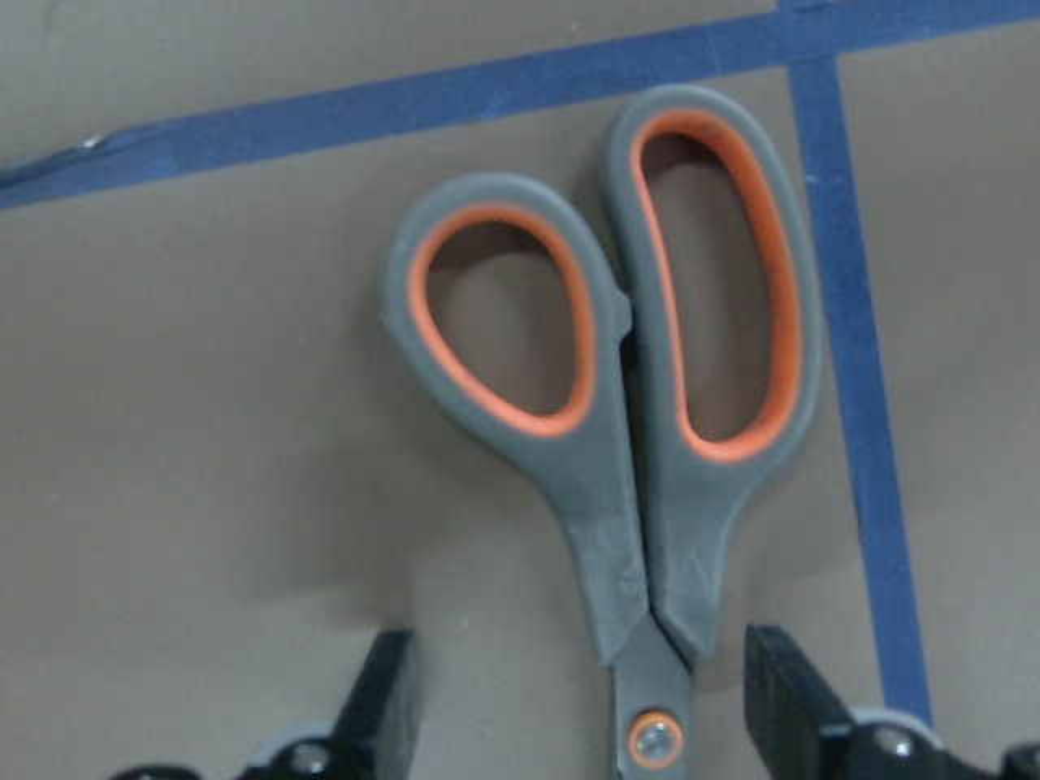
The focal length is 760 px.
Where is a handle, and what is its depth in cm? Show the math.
Position in the image: (699, 483)
Endpoints: (638, 376), (817, 355)
Size in the image = sqrt((817 - 638)^2 + (376 - 355)^2) = 180 px
Physical size ≈ 3.6 cm
Distance from the camera = focal length * physical size / size in the image = 760 * 3.6 / 180 = 15.2 cm
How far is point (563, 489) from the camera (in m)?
0.137
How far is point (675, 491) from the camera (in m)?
0.139
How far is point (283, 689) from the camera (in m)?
0.146
